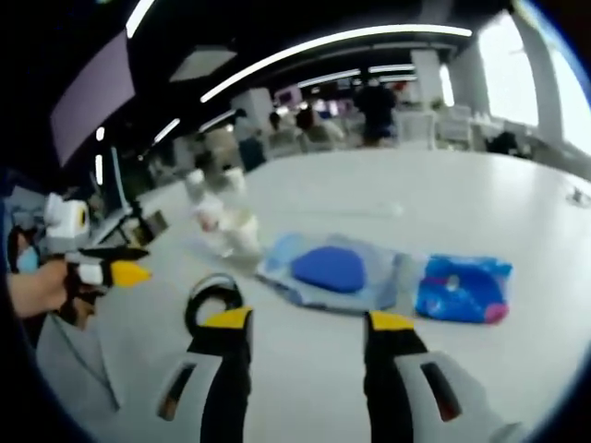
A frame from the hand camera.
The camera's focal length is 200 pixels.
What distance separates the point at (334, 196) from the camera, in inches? The point at (334, 196) sits about 19.6 inches away.
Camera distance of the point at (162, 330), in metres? 0.228 metres or so.
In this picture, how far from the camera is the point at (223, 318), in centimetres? I'd estimate 9.1 centimetres.
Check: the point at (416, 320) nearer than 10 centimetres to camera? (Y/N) N.
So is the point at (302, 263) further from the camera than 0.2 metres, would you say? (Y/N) Y.
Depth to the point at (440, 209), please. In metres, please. It's roughly 0.337 metres from the lens.
